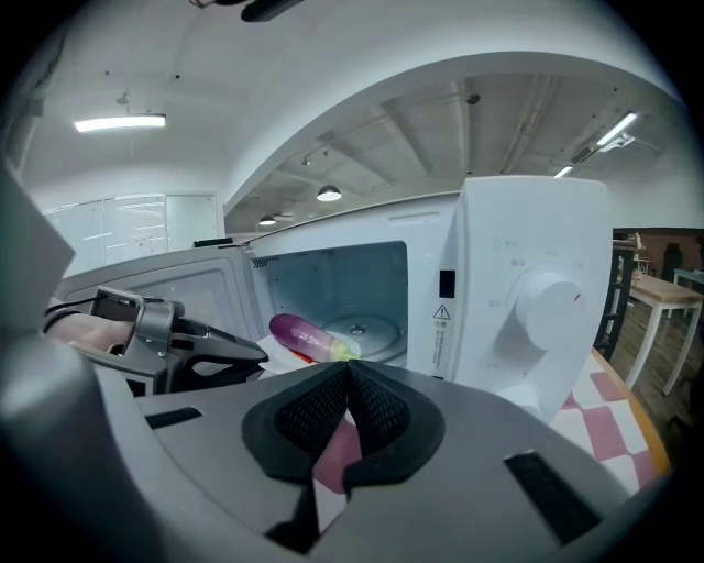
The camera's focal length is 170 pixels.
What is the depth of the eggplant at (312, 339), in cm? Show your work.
Actual span: about 4.2 cm
Opposite edges: (304, 355), (320, 327)
Span in pixels = sqrt((320 - 304)^2 + (355 - 327)^2) = 32 px
Depth = focal length * actual span / span in pixels = 170 * 4.2 / 32 = 22.3 cm
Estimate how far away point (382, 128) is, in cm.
259.8
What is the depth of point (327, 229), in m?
0.174
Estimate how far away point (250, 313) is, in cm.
28.8
